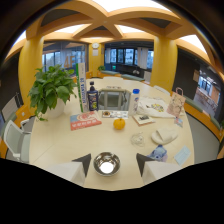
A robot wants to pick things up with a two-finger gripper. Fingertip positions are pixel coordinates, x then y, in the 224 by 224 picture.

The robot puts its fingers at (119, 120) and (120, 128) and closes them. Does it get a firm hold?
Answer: Yes

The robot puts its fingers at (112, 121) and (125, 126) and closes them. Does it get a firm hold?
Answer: Yes

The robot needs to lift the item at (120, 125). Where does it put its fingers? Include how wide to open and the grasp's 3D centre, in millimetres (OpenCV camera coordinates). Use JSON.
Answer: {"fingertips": [[112, 124], [126, 124]], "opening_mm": 88, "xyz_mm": [45, 72, 529]}

